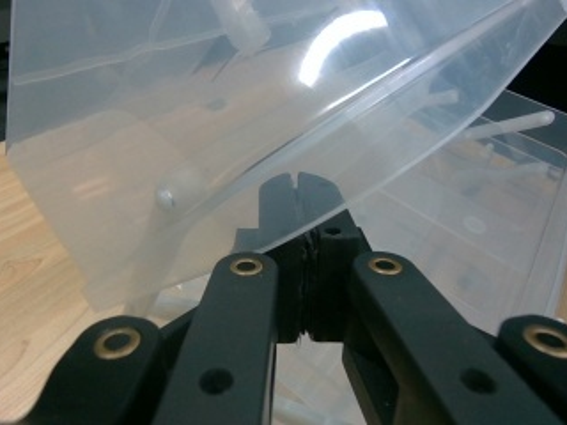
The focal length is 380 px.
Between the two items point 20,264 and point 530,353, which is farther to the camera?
point 20,264

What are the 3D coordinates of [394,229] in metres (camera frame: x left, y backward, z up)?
(-0.107, -0.380, -0.016)

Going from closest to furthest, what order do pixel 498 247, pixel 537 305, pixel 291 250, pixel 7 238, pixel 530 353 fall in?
pixel 530 353 < pixel 291 250 < pixel 7 238 < pixel 537 305 < pixel 498 247

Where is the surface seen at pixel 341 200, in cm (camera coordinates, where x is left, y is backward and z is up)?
(-1.3, -9.1, 0.3)

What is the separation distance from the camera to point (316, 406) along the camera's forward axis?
0.276m

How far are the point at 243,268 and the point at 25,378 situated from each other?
26.4 cm

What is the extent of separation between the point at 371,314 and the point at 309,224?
2.6cm

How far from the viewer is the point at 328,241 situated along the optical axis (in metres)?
0.083

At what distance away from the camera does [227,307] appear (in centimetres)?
6.6

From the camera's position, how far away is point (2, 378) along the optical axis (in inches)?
9.88

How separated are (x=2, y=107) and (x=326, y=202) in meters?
1.880

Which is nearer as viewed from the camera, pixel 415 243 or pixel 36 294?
pixel 36 294

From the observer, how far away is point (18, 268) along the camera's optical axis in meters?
0.311

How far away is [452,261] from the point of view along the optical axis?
36.9 cm

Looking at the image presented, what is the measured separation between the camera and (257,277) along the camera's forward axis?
0.074m

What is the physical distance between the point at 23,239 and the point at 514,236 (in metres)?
0.475

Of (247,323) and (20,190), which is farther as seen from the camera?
(20,190)

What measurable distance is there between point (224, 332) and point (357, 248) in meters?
0.036

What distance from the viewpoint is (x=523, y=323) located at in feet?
0.209

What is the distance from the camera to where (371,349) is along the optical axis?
0.249 ft

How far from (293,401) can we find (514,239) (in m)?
0.281

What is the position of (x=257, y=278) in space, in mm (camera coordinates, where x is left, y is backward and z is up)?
(5, -74, -13)

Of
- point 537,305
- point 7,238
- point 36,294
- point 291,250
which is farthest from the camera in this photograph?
point 537,305
